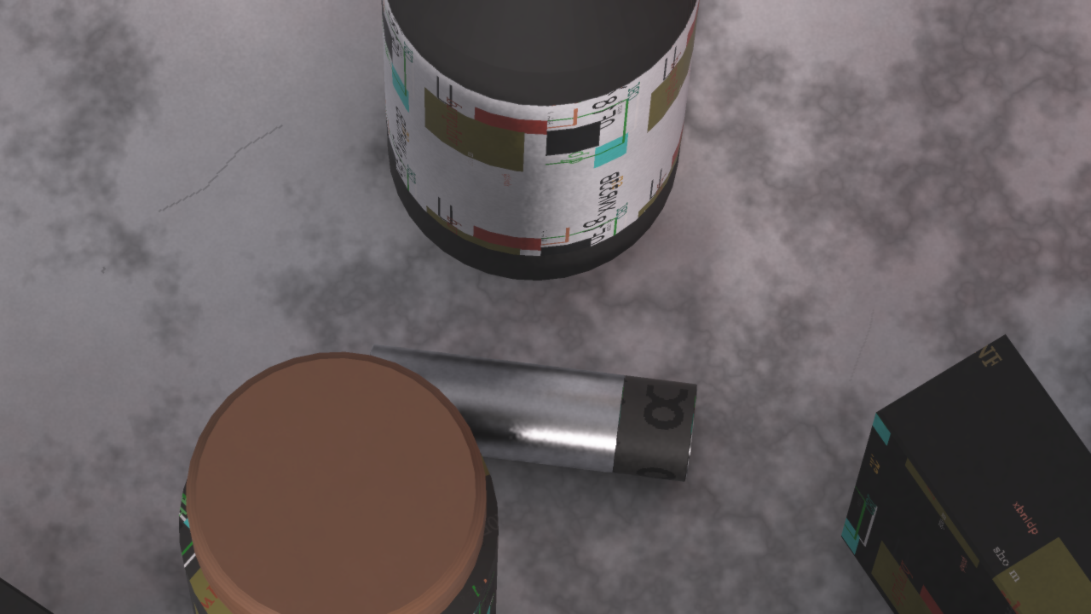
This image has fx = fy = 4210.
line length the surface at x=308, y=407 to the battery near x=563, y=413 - 11.4 cm
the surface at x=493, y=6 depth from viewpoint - 80.8 cm
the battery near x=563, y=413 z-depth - 88.8 cm
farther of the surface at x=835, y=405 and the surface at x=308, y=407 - the surface at x=835, y=405
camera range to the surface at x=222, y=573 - 77.3 cm
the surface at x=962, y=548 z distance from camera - 82.1 cm
